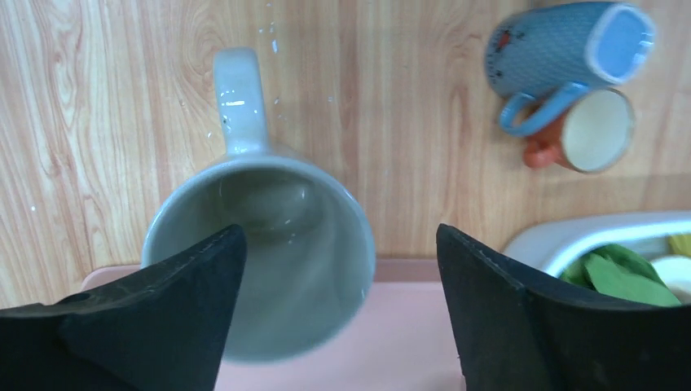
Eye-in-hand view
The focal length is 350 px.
Operator: gap between jaw tips and the pink tray at x=392, y=353?
Robot: 22.6 centimetres.
Operator: What distance along the pointing axis separates the jaws from the orange mug at x=583, y=142?
Robot: 11.7 centimetres.
Operator: Tell me the sideways distance I'd have to cover to line up with the orange mug at x=583, y=142.
Robot: Right by 18.9 centimetres.
